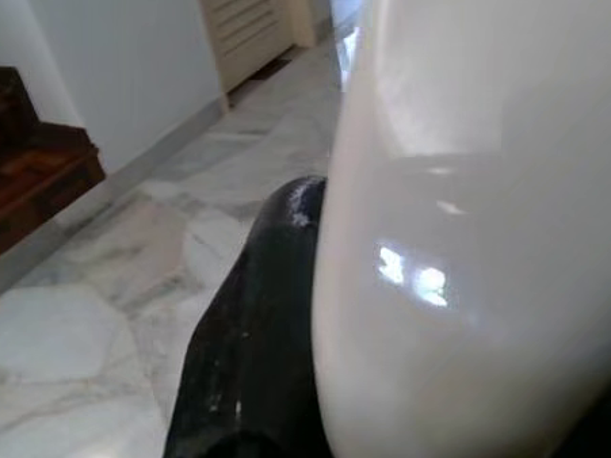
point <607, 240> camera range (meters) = 0.052
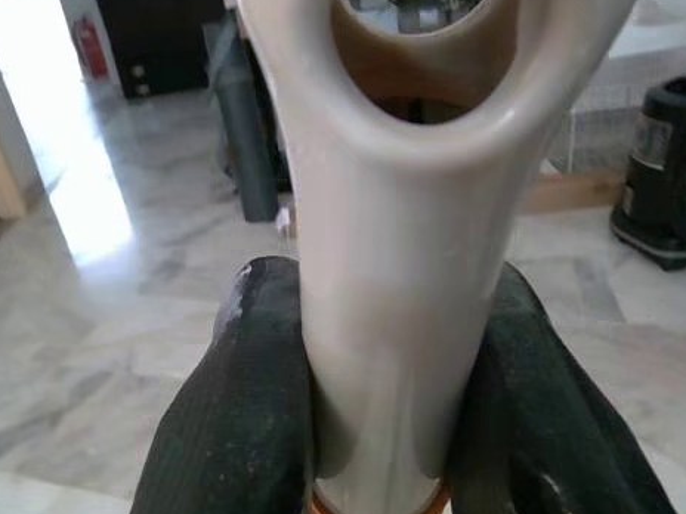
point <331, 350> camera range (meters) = 0.066
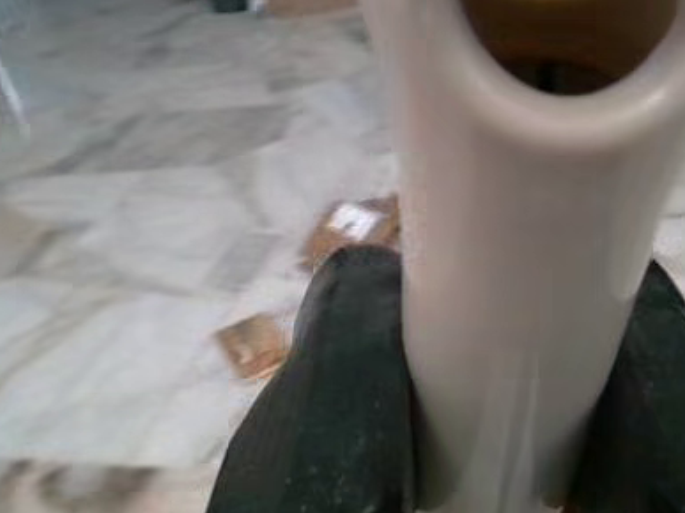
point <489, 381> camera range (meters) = 0.064
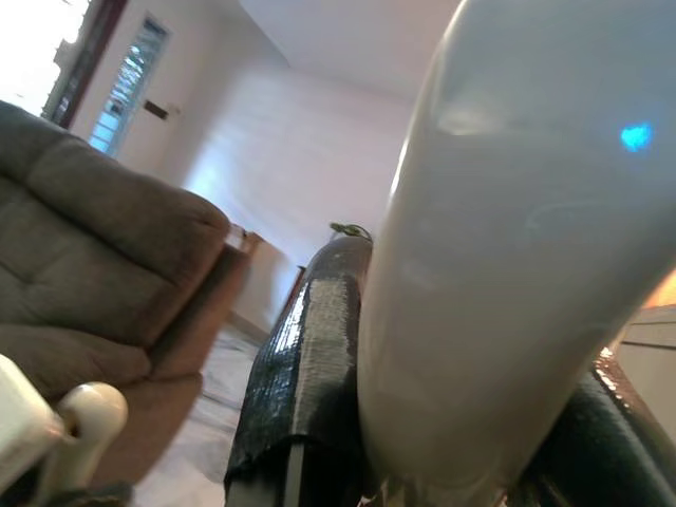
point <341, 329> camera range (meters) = 0.068
